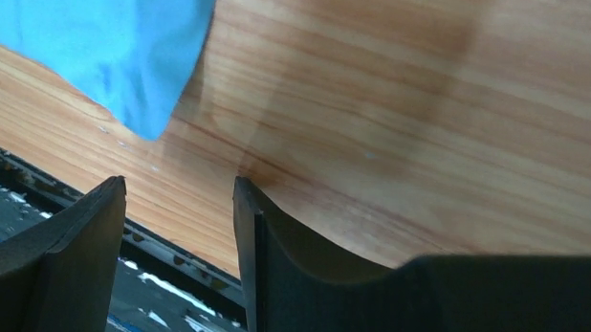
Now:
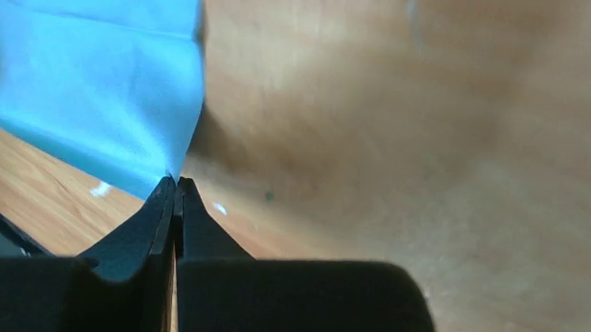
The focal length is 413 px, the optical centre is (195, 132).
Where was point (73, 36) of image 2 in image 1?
out of view
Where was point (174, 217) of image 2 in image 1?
on the gripper
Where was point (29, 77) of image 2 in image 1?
out of view
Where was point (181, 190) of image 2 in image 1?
on the gripper
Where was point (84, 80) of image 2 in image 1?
out of view
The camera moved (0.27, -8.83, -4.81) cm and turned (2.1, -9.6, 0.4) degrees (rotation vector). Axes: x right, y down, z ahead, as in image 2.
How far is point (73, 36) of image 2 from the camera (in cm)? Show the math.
Match in image 1: out of view, so can't triangulate
Depth by eye: about 16.1 cm
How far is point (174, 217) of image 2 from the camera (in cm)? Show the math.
Match in image 1: it moves with the camera, so can't triangulate
Depth by eye: about 10.2 cm
